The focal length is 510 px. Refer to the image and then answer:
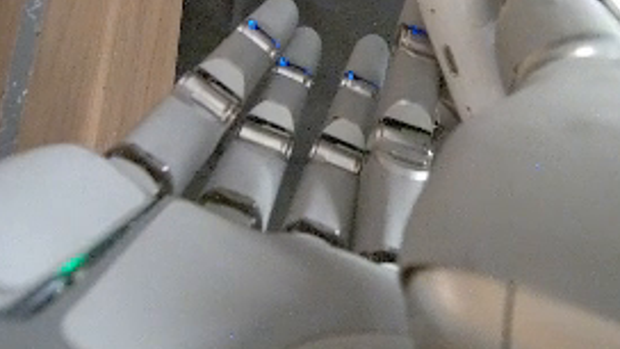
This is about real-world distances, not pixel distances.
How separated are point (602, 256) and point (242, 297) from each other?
44 mm

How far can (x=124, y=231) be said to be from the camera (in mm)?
75

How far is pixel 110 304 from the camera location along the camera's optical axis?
6.6cm

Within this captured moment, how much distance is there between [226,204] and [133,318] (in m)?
0.048

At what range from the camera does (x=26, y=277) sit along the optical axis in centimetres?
6.5

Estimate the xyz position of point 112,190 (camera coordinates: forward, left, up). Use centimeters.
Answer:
(7.9, 2.9, -0.2)

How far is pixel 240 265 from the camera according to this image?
0.075 meters

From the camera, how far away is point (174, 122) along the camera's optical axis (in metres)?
0.111

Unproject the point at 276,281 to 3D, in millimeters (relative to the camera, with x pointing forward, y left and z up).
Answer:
(74, 4, -13)

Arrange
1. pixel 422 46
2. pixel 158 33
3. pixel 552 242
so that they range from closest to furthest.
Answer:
pixel 552 242
pixel 422 46
pixel 158 33

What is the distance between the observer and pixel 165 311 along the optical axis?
67mm

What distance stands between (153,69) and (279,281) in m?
0.450

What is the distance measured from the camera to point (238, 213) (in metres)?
0.112

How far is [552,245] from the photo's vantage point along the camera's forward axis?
0.052 m

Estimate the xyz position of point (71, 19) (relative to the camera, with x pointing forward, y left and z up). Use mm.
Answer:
(323, 147, 91)

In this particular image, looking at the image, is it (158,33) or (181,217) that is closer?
(181,217)

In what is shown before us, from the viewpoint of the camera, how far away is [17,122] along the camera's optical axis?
0.270 metres

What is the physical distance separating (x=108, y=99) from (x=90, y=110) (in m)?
0.030

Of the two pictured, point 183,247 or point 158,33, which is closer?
point 183,247

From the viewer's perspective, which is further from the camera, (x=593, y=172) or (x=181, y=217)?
(x=181, y=217)

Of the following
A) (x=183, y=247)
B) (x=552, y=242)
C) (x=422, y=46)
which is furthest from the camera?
(x=422, y=46)

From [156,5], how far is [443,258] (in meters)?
0.485

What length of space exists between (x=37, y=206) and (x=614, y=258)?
70 millimetres
